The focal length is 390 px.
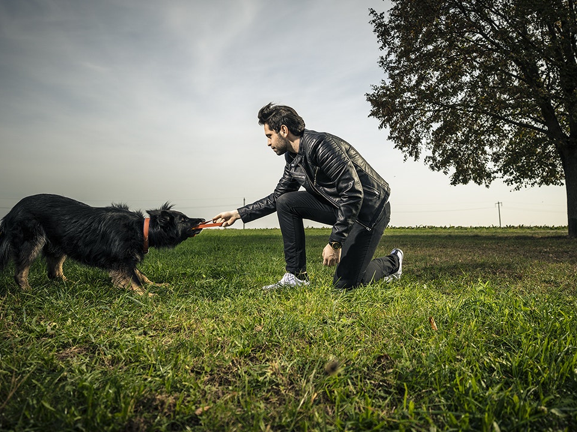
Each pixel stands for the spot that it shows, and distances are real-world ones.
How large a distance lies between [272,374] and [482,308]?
6.73 ft

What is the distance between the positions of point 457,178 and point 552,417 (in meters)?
17.4

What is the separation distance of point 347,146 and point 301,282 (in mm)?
1581

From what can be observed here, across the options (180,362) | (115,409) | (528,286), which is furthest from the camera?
(528,286)

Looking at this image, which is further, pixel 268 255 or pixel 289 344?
pixel 268 255

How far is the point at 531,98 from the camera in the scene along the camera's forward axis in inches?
545

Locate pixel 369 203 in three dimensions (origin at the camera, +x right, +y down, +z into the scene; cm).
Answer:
(83, -12, 392)

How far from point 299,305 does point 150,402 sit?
1635mm

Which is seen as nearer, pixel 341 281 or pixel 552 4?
pixel 341 281

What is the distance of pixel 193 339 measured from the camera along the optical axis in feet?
8.53

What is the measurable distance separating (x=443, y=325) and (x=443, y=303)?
631mm

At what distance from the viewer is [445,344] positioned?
2560 millimetres

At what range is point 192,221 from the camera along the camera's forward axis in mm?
4812

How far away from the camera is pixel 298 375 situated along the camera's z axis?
217cm

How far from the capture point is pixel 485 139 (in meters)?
17.1

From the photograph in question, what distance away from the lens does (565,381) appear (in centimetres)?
210

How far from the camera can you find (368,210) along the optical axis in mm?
3908

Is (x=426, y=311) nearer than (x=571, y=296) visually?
Yes

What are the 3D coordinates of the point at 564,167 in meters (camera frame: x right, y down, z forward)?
(11.42, -2.00, 15.88)

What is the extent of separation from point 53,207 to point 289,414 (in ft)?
12.4

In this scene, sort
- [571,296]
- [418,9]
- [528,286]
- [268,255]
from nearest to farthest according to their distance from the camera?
[571,296], [528,286], [268,255], [418,9]

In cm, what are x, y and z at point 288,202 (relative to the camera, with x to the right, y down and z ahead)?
(0, -15, 437)

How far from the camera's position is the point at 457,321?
9.92 ft
